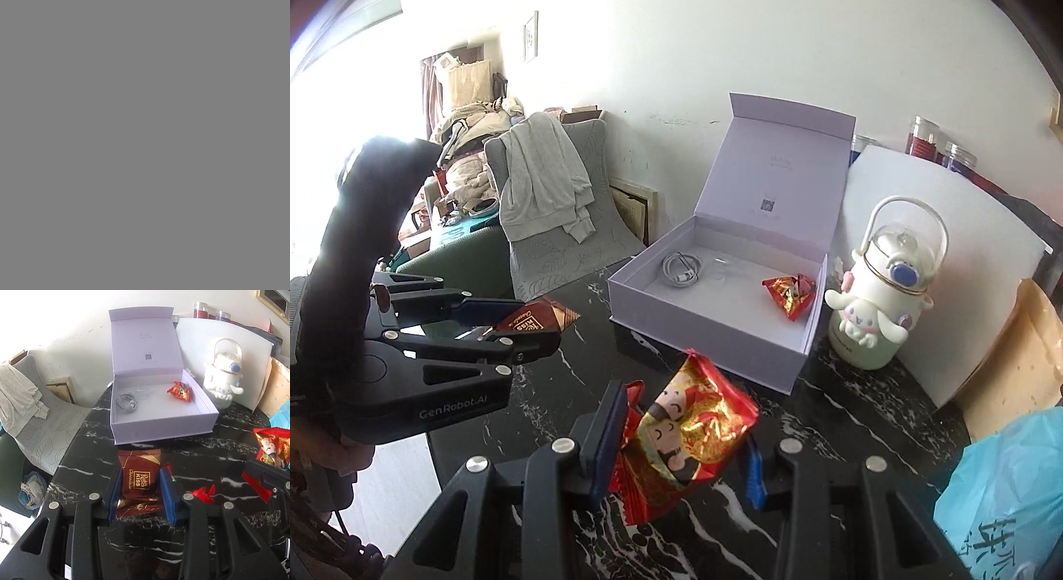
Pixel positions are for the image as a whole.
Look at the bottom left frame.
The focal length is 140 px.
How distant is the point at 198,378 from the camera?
409 millimetres

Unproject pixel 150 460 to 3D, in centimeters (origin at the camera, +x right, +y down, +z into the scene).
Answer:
(0.5, 2.4, 12.8)

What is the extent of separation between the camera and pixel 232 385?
0.264 meters

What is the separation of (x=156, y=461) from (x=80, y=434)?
0.246 meters

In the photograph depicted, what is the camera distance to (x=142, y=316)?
1.168 feet

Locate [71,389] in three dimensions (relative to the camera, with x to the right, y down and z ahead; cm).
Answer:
(-52.5, -32.8, 84.1)

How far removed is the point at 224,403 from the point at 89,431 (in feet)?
1.185

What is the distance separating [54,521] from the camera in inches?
1.95

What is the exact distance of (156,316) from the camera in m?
0.358

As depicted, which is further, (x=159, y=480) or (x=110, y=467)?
(x=110, y=467)

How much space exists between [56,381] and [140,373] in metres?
0.770

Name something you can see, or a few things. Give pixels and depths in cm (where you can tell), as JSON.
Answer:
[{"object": "Kiss chocolate packet", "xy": [138, 479], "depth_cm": 11.4}, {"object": "lavender gift box", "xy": [161, 415]}]

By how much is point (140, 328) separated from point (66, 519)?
0.517 metres

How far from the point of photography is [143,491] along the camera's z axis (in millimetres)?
109

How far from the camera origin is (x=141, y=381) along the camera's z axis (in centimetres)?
41.5

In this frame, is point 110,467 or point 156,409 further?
point 156,409

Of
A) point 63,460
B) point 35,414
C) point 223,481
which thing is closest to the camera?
point 223,481

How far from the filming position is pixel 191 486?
0.726ft
